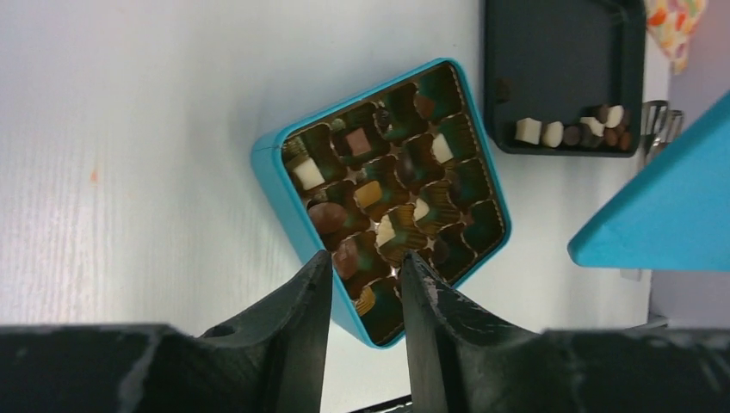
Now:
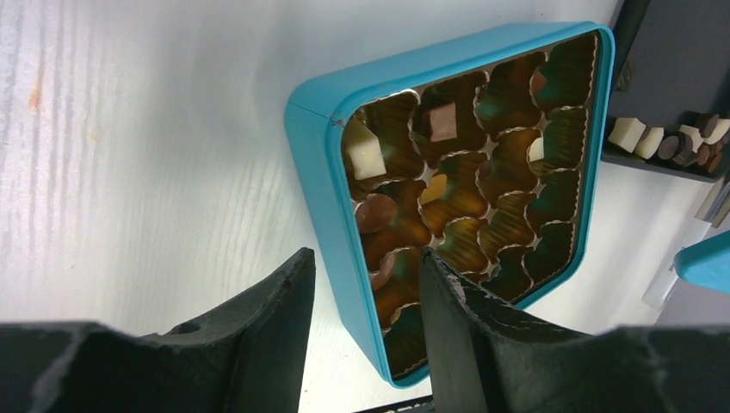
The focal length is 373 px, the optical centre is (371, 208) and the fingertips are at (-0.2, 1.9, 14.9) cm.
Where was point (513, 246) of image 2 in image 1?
[448, 226]
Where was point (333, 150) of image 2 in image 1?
[282, 170]
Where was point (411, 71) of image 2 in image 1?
[321, 110]
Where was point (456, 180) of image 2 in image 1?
[388, 184]
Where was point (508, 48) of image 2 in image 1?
[383, 84]
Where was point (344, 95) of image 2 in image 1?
[278, 131]
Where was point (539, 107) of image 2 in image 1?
[426, 119]
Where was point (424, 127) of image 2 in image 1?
[346, 148]
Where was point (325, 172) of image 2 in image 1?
[283, 190]
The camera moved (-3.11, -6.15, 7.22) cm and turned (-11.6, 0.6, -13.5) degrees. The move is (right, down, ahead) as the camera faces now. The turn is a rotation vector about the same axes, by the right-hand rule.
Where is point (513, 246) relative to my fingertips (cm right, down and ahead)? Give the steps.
Same point in image 1: (448, 226)
Lens distortion: small
Without the rotation = (448, 226) rotated by (11.6, -0.6, 13.5) degrees = (447, 168)
Disparity in y = 168 - 246 = -78 px
Pixels from centre = 168 - 208 = -40 px
Depth = (focal length * move down - pixels from centre * move ahead) / disparity = (373 * (-6.15) - (-40) * 7.22) / (-78) = (-2293.95 - (-288.8)) / (-78) = -2005.15 / (-78) = 25.7 cm
Right of the camera = (x - centre x) * depth / focal length = (513 - 371) * 25.7 / 373 = 9.8 cm
Down from the camera = (y - centre y) * depth / focal length = (246 - 208) * 25.7 / 373 = 2.6 cm
Offset = (right, down, depth) - fingertips = (9.8, 2.6, 25.7) - (-0.2, 1.9, 14.9) = (10.0, 0.7, 10.8) cm
Between the fingers? no
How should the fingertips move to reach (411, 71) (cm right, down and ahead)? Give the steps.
Same point in image 1: (321, 110)
Lens distortion: small
Without the rotation = (321, 110) rotated by (11.6, -0.6, 13.5) degrees = (348, 13)
Disparity in x = 348 - 411 = -63 px
Pixels from centre = 348 - 371 = -23 px
Depth = (focal length * move right - pixels from centre * move ahead) / disparity = (373 * (-3.11) - (-23) * 7.22) / (-63) = (-1160.03 - (-166.06)) / (-63) = -993.97 / (-63) = 15.8 cm
Right of the camera = (x - centre x) * depth / focal length = (411 - 371) * 15.8 / 373 = 1.7 cm
Down from the camera = (y - centre y) * depth / focal length = (71 - 208) * 15.8 / 373 = -5.8 cm
Offset = (right, down, depth) - fingertips = (1.7, -5.8, 15.8) - (-0.2, 1.9, 14.9) = (1.9, -7.7, 0.9) cm
Between the fingers? no
